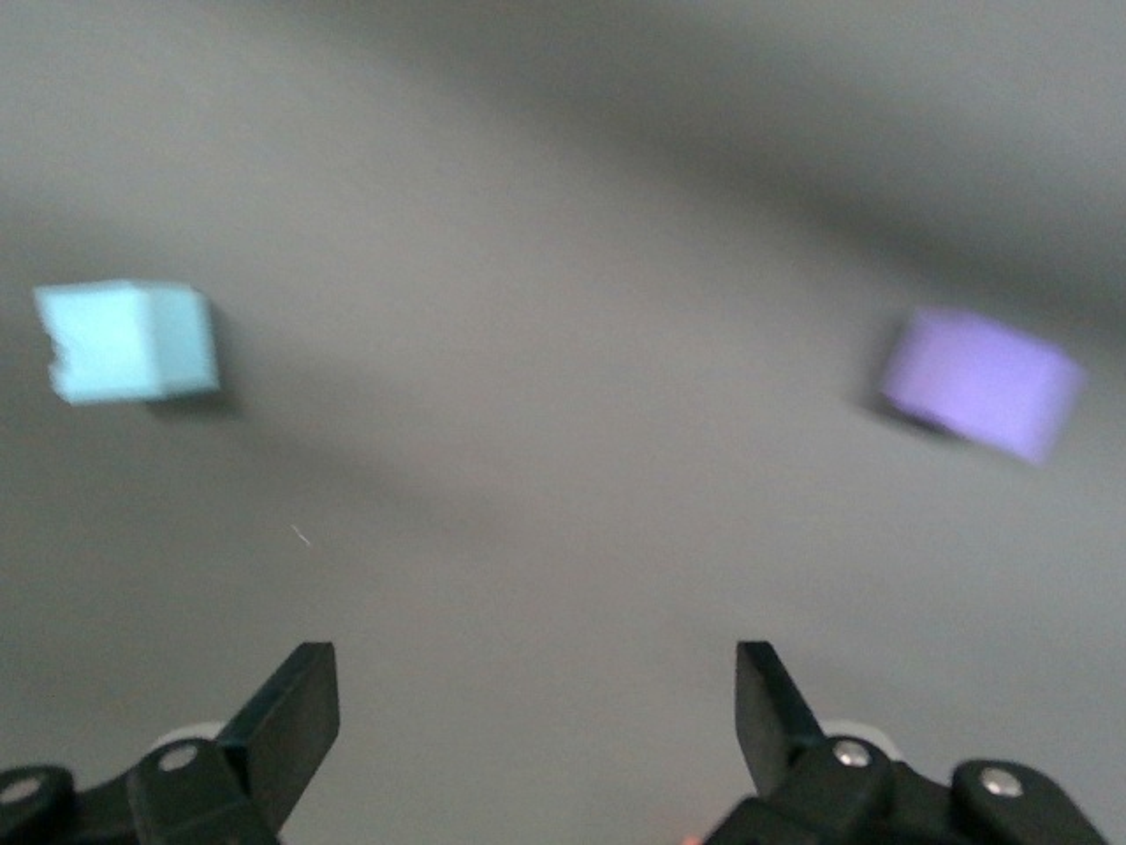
If the arm must approach the blue block located at <134, 342> from the side without crossing over the purple block located at <968, 374> in the image, should it come from the left or right?
Answer:
left
To pan the camera from the blue block located at <134, 342> toward the purple block located at <968, 374>, which way should it turn, left or right?
Answer:
right
